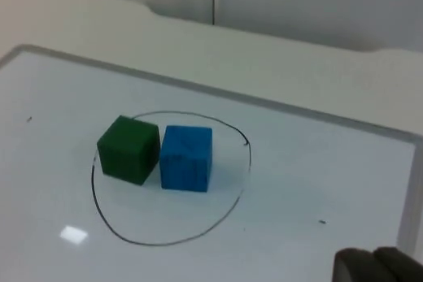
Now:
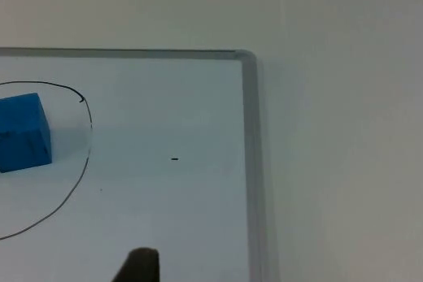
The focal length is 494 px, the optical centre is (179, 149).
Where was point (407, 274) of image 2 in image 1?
out of view
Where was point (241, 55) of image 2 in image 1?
[416, 140]
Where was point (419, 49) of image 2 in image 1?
out of view
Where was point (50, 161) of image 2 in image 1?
[205, 190]
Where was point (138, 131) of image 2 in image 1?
[292, 185]
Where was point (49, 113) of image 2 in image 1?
[214, 147]
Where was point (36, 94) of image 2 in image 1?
[210, 129]
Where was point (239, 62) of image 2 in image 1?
[412, 146]
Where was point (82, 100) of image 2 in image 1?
[246, 143]
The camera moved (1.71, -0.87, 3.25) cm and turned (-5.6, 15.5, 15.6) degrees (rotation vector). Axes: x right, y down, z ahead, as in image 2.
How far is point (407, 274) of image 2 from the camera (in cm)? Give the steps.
Same point in image 1: out of view, so can't triangulate
Depth ≈ 39.9 cm
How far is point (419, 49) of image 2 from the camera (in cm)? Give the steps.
Same point in image 1: out of view, so can't triangulate
Depth ≈ 58.4 cm
